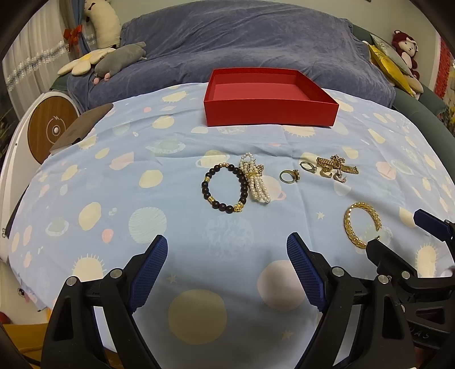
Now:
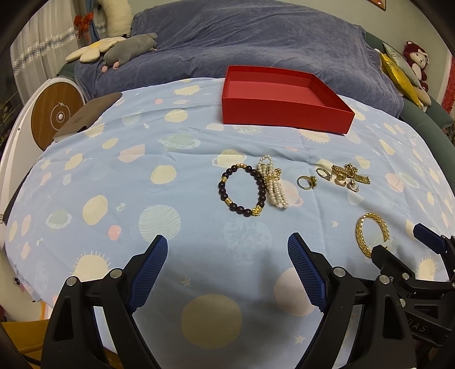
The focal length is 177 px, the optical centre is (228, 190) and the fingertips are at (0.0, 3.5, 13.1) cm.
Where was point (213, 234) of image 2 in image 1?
[196, 232]
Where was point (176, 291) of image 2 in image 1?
[163, 287]
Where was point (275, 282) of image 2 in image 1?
[258, 277]
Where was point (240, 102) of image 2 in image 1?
[223, 104]
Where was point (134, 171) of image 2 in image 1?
[124, 178]
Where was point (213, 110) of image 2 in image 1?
[199, 114]
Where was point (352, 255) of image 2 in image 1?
[341, 246]
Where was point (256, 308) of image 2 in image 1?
[241, 302]
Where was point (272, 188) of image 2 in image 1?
[253, 184]
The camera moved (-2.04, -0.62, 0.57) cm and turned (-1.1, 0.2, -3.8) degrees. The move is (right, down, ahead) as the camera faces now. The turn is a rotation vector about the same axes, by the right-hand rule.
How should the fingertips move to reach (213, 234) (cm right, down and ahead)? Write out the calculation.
Same point in image 1: (196, 232)
Lens distortion: small
Corrected for the turn = (196, 232) rotated by (1.1, -0.2, 3.8) degrees = (193, 226)
Parallax in x = 193 − 213 = -20 px
Pixels from centre = 193 − 228 = -35 px
Depth = (focal length × move right − pixels from centre × move ahead) / parallax = (177 × (-2.04) − (-35) × 0.57) / (-20) = (-361.08 − (-19.95)) / (-20) = -341.13 / (-20) = 17.1 cm
Right of the camera ≈ -1.5 cm
Down from the camera ≈ 4.4 cm
Offset = (right, down, depth) − fingertips = (-1.5, 4.4, 17.1) − (0.0, 3.5, 13.1) = (-1.5, 0.9, 4.0) cm
Between the fingers? no
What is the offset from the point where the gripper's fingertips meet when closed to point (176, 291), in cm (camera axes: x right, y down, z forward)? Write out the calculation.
Same point in image 1: (163, 287)
Lens distortion: too large to triangulate
Estimated depth ≈ 13.4 cm
Right of the camera ≈ -4.6 cm
Down from the camera ≈ 9.0 cm
Offset = (right, down, depth) − fingertips = (-4.6, 9.0, 13.4) − (0.0, 3.5, 13.1) = (-4.6, 5.5, 0.3) cm
Between the fingers? no
